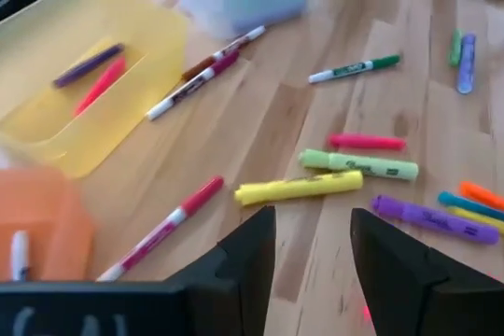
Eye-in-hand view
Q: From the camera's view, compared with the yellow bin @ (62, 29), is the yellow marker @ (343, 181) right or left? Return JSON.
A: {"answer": "right"}
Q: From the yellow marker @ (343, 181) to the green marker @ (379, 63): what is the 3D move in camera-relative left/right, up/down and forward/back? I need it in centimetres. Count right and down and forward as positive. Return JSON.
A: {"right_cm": 6.5, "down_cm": -15.0, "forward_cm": 10.7}
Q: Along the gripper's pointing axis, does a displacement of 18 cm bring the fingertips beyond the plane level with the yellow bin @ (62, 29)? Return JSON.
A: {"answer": false}
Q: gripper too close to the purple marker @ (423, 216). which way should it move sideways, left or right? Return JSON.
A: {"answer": "left"}
